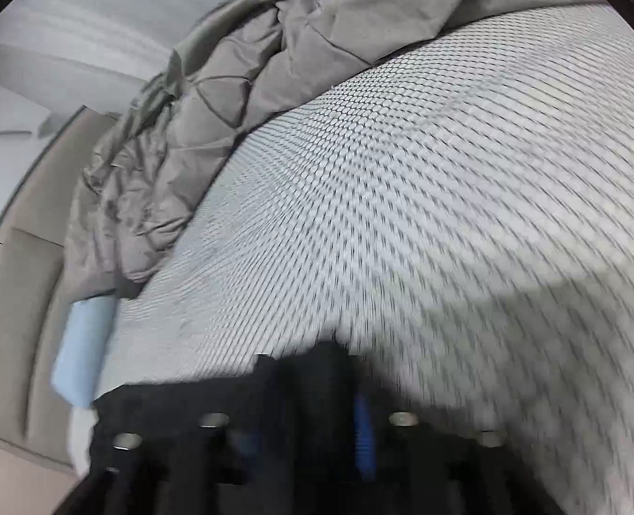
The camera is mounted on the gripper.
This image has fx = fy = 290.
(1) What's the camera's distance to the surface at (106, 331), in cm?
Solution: around 71.4 centimeters
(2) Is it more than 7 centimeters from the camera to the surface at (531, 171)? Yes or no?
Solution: yes
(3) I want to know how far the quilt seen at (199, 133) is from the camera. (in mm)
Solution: around 436 millimeters
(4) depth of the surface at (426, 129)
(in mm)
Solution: around 172 millimeters
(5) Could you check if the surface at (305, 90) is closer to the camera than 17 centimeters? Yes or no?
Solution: no
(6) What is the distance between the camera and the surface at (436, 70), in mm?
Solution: around 194 millimeters
